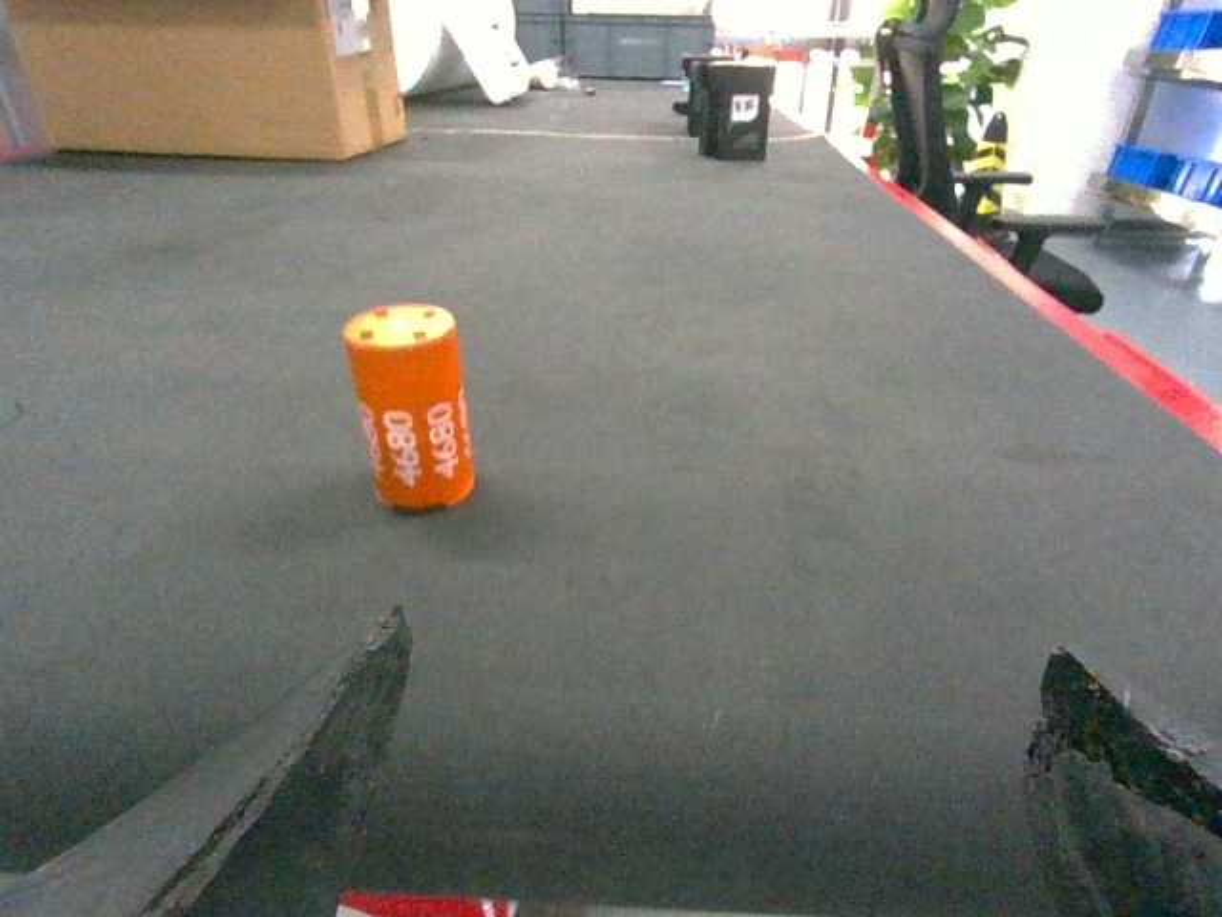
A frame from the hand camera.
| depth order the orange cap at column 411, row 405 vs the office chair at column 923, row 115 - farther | The office chair |
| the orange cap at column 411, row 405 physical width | 0.044 m |
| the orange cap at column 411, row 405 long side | 0.088 m |
